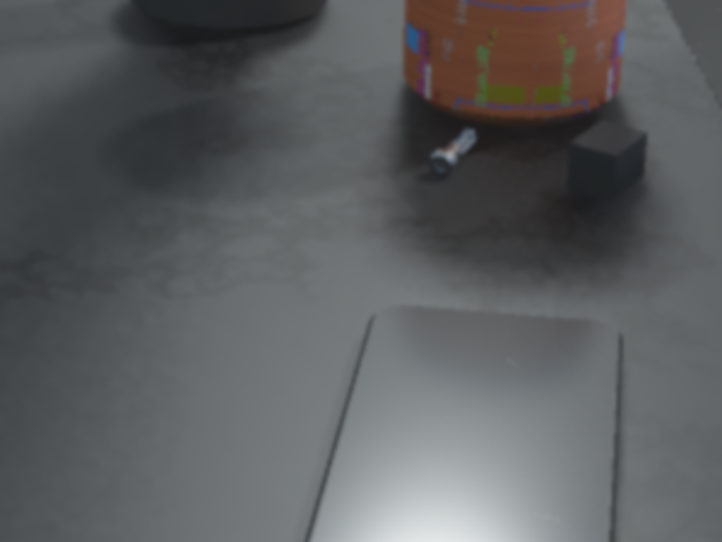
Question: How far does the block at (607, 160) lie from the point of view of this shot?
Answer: About 65.6 cm.

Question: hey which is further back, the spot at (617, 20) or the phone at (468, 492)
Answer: The spot at (617, 20).

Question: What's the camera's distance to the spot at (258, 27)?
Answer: About 79.5 cm.

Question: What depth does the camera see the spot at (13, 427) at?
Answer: About 52.8 cm.

